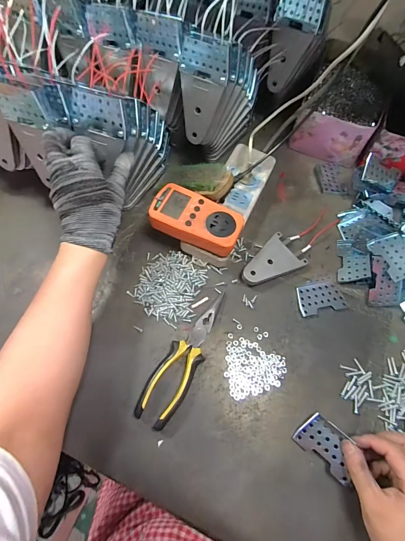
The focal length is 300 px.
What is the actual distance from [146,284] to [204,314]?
98 mm

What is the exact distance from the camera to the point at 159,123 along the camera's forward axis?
0.450 metres

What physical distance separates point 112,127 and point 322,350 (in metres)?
0.407

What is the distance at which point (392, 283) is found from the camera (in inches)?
17.18

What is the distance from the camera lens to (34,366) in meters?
0.295

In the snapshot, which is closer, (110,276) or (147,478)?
(147,478)

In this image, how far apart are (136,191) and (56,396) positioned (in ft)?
1.049

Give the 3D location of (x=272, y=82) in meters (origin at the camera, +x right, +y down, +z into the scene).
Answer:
(0.123, -0.329, 0.521)

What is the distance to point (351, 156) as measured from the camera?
53.5 centimetres

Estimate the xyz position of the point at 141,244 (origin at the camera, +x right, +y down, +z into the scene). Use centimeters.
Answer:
(-9.7, -4.1, 47.5)

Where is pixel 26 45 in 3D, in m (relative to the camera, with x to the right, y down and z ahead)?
(-0.267, -0.342, 0.453)

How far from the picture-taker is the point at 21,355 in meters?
0.296

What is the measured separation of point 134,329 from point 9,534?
23.4cm

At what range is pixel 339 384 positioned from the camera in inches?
15.69

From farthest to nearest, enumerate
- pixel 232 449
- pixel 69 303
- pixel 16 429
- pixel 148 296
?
pixel 148 296, pixel 232 449, pixel 69 303, pixel 16 429

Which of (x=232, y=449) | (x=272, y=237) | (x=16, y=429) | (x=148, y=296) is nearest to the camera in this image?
(x=16, y=429)

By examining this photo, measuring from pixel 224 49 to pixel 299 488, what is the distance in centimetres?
54.4

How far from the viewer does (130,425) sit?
36.8 cm

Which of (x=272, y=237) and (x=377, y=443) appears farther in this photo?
(x=272, y=237)

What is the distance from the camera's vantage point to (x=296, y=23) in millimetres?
459

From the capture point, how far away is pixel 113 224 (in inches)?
14.33

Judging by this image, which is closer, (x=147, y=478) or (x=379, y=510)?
(x=379, y=510)

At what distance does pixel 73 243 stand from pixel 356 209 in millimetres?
444
